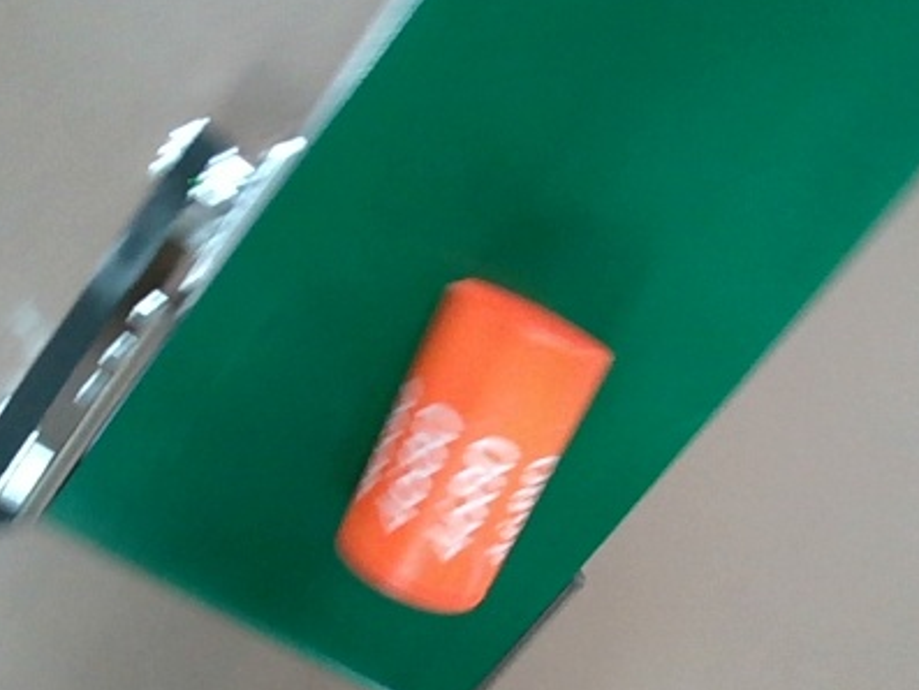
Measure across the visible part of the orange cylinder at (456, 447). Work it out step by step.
Actual span ≈ 4.5 cm
Opposite edges: (393, 415), (542, 490)
Span in pixels = √((542 - 393)² + (490 - 415)²) = 167 px
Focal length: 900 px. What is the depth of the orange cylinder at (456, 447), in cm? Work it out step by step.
Distance = focal length · actual span / span in pixels = 900 · 4.5 / 167 = 24.3 cm
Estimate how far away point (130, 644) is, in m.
0.356
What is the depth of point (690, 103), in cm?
24.4
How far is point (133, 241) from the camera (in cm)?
25.5
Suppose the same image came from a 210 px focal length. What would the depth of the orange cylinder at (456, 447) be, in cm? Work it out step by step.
Distance = focal length · actual span / span in pixels = 210 · 4.5 / 167 = 5.7 cm
